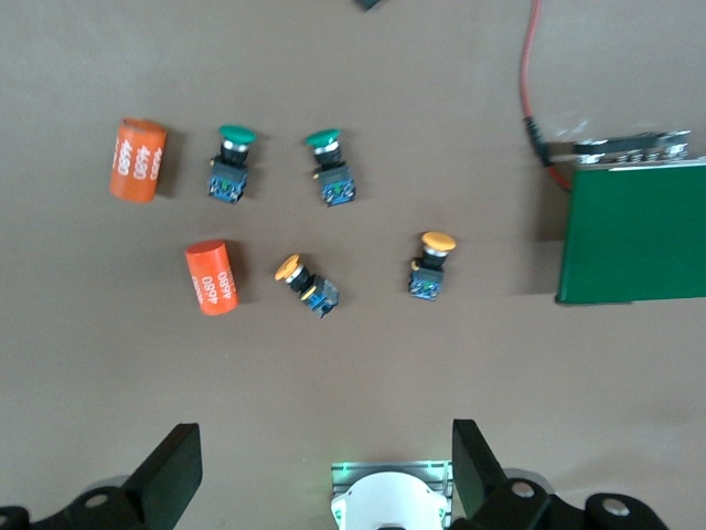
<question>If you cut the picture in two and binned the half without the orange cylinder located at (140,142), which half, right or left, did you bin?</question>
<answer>Right</answer>
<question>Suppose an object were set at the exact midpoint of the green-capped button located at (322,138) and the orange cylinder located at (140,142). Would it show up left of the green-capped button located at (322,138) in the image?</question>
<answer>Yes</answer>
